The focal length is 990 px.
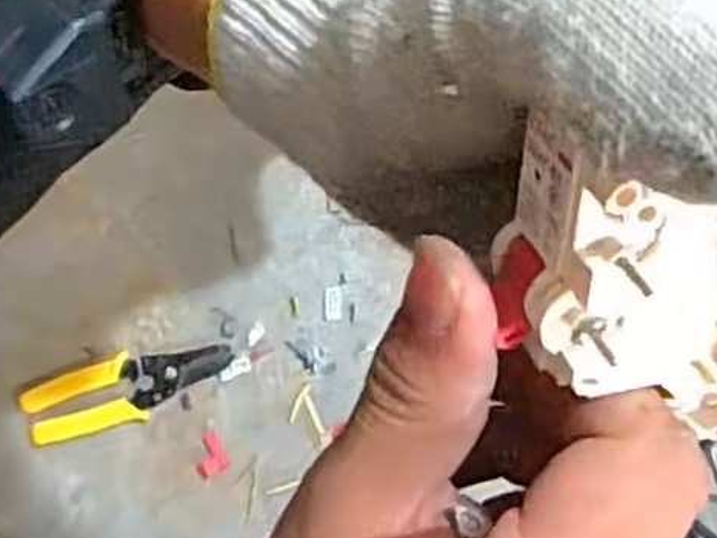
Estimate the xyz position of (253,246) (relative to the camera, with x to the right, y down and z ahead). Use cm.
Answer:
(-8.6, -1.9, 81.7)

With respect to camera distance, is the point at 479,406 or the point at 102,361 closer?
the point at 479,406

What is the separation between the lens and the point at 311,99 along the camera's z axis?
212 mm

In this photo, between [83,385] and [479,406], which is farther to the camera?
[83,385]

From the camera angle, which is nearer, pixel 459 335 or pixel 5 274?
pixel 459 335

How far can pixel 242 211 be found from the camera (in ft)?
2.67

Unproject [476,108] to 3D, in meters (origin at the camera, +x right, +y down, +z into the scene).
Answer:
(0.021, -0.028, 0.172)

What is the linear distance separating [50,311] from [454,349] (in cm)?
67.0

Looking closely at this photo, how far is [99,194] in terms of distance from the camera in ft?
2.59

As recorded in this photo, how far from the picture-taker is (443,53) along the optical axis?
16.8 centimetres

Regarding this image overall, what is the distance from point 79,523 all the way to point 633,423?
27.42 inches

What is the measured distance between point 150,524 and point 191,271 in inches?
7.94

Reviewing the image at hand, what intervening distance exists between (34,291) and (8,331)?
3.6 cm

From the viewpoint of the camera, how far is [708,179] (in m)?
0.13

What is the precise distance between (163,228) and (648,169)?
696mm

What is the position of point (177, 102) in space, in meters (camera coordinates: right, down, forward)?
(-0.142, -0.132, 0.782)

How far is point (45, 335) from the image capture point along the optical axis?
789 millimetres

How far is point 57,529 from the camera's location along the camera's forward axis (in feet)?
2.58

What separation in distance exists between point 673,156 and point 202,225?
2.295ft

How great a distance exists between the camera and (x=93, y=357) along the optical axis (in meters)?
0.80

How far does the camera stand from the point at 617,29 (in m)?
0.14
